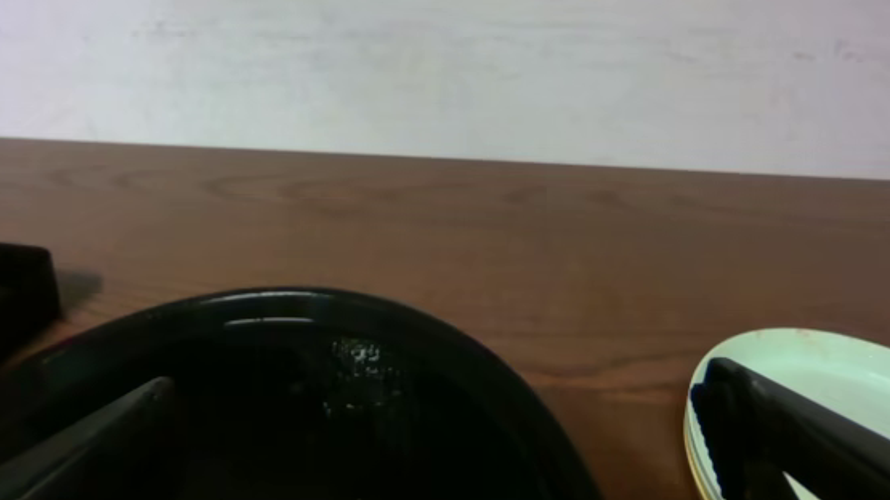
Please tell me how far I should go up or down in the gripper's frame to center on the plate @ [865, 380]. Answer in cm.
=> You'd move 14 cm down.
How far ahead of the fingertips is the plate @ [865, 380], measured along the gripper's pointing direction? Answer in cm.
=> 17 cm.
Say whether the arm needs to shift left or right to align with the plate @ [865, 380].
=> Going by the photo, right.
